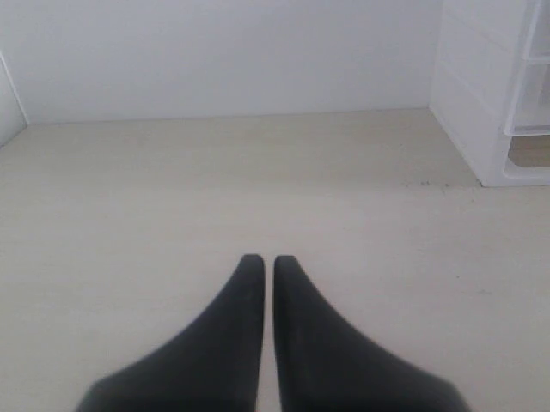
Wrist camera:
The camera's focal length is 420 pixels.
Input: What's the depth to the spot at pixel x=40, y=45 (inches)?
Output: about 22.7 inches
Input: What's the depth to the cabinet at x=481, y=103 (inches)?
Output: about 17.1 inches
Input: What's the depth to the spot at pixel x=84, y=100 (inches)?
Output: about 24.2 inches
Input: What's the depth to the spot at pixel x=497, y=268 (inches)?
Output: about 12.5 inches
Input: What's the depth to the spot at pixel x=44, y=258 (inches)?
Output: about 14.7 inches
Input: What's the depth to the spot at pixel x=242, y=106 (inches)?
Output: about 23.8 inches
